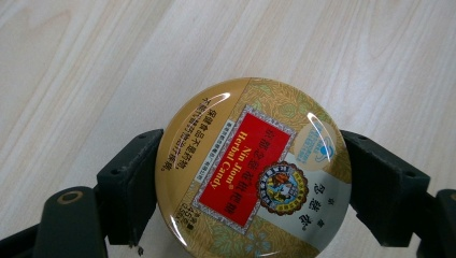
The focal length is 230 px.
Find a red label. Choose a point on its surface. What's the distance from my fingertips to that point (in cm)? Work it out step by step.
Where the fingertips would meet: at (247, 144), depth ≈ 11.4 cm
Red label: at (258, 142), depth ≈ 7.9 cm
Forward = object depth − fingertip depth = 7.9 − 11.4 = -3.5 cm
Right of the fingertips ≈ 0.1 cm
Down from the fingertips ≈ -0.3 cm
Distance = √(forward² + right² + down²) = √((-3.5)² + 0.1² + (-0.3)²) = 3.5 cm
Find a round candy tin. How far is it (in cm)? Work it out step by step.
Location: (254, 172)
Edge pixels: (156, 167), (350, 167)
Span in pixels = 350 − 156 = 194 px
Physical span ≈ 6.6 cm
Distance = focal length × physical span ÷ span in pixels = 230 × 6.6 ÷ 194 = 7.8 cm
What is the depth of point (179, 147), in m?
0.079
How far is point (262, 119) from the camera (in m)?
0.080
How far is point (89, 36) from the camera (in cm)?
13.1
